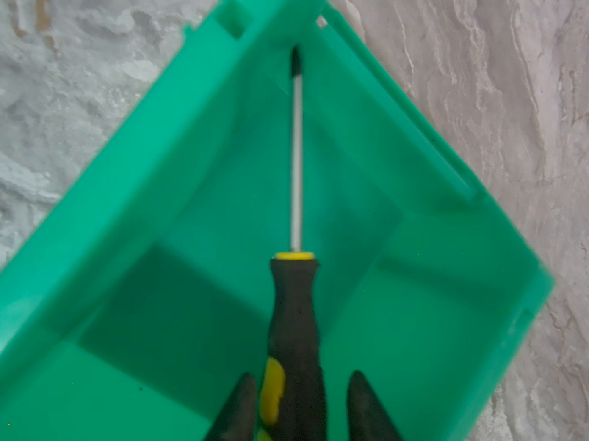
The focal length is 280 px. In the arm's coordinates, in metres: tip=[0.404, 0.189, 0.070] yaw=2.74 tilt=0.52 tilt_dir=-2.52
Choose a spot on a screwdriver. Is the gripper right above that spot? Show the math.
Screwdriver: pixel (290, 439)
Where the gripper would land: (268, 326)
Offset right in the image ~ -0.008 m (measured in the arm's xy plane; from this camera angle, the point appears right of the landing spot)
Offset up in the image ~ -0.002 m
Image right, in the arm's axes = (cos(yaw), sin(yaw)) = (cos(2.74), sin(2.74)) = (-0.920, 0.391)
Image up, in the arm's axes = (-sin(yaw), cos(yaw)) = (-0.391, -0.920)
Move = offset right * image right + offset up * image up = -0.008 * (-0.920, 0.391) + (-0.002) * (-0.391, -0.920) = (0.008, -0.001) m
Target = tip + move = (0.404, 0.189) + (0.008, -0.001) = (0.412, 0.188) m
Length of the move = sqrt(0.008**2 + (-0.001)**2) = 0.008 m
Lined up (within 0.02 m)? 0.008 < 0.02, so yes
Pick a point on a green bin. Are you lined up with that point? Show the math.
Green bin: pixel (78, 380)
Where the gripper would land: (268, 326)
Offset right in the image ~ -0.084 m
Offset up in the image ~ -0.014 m
Image right, in the arm's axes = (cos(yaw), sin(yaw)) = (cos(2.74), sin(2.74)) = (-0.920, 0.391)
Image up, in the arm's axes = (-sin(yaw), cos(yaw)) = (-0.391, -0.920)
Move = offset right * image right + offset up * image up = -0.084 * (-0.920, 0.391) + (-0.014) * (-0.391, -0.920) = (0.083, -0.020) m
Target = tip + move = (0.404, 0.189) + (0.083, -0.020) = (0.487, 0.169) m
Length of the move = sqrt(0.083**2 + (-0.020)**2) = 0.085 m
Lined up (within 0.02 m)? 0.085 >= 0.02, so no
